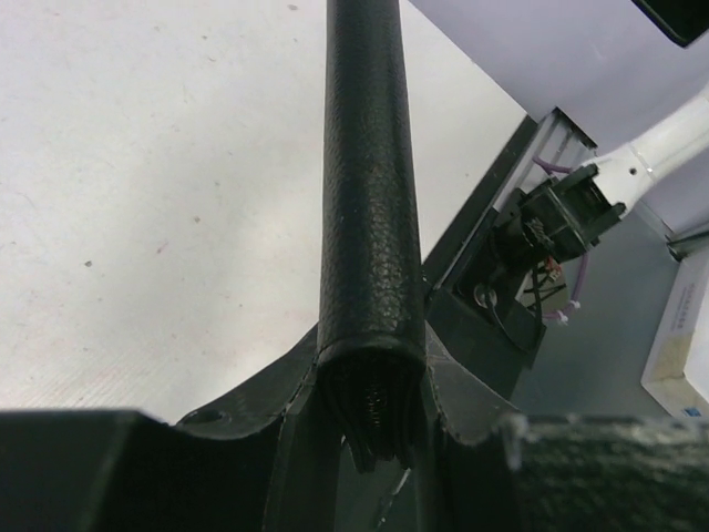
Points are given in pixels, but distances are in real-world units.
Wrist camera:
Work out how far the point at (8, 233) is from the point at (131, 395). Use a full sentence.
In the real scene, the point at (8, 233) and the point at (131, 395) are separated by 15.7 cm, point to point.

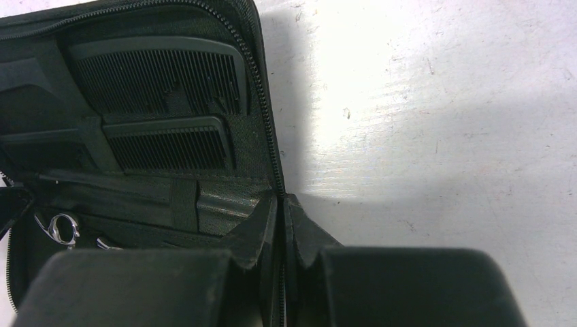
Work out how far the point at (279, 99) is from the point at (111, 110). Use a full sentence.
In the real scene, the point at (279, 99) and the point at (111, 110) are separated by 9.1 cm, point to point.

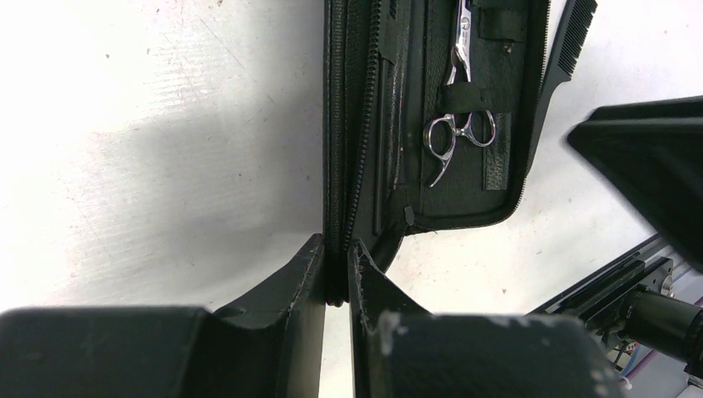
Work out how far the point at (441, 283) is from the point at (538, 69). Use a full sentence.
In the real scene, the point at (441, 283) and the point at (538, 69) are separated by 16.4 cm, point to point.

